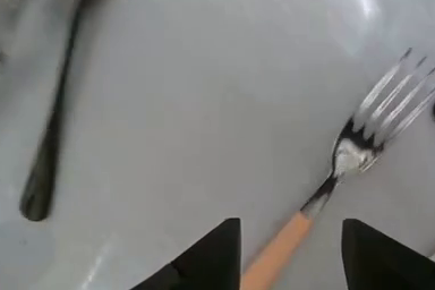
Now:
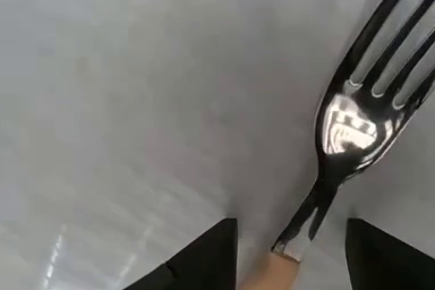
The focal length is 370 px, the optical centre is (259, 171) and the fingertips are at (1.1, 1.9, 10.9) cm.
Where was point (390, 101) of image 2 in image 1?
[372, 142]
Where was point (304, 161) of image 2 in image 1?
[321, 167]
